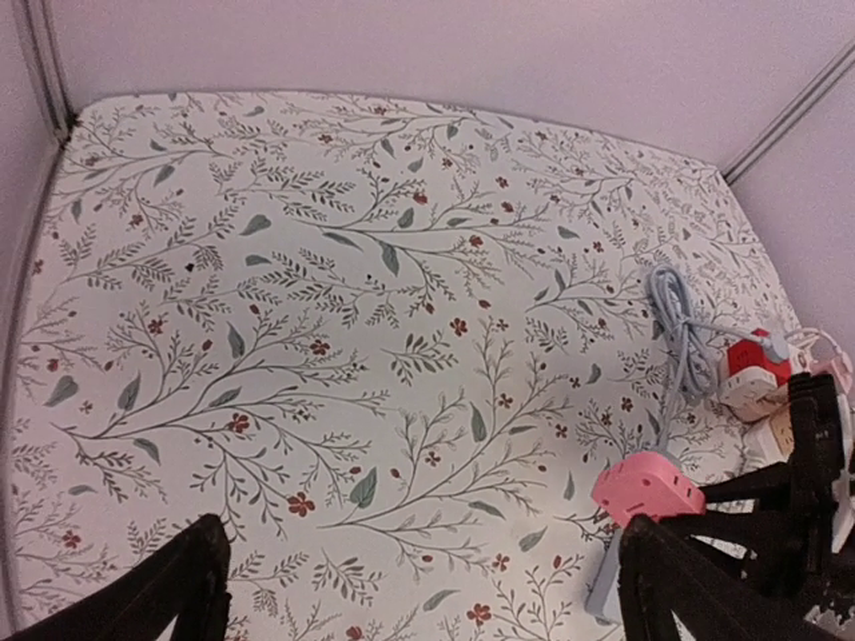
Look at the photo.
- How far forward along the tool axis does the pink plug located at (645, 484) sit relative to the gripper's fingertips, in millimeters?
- approximately 104 mm
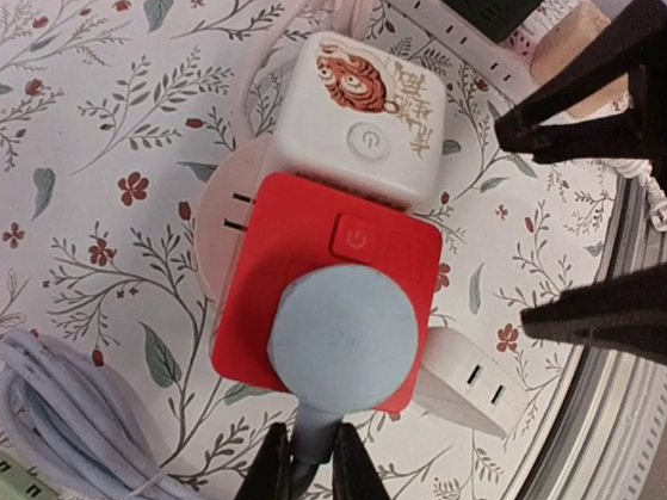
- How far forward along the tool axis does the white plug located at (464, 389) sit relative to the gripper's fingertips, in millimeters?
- approximately 21 mm
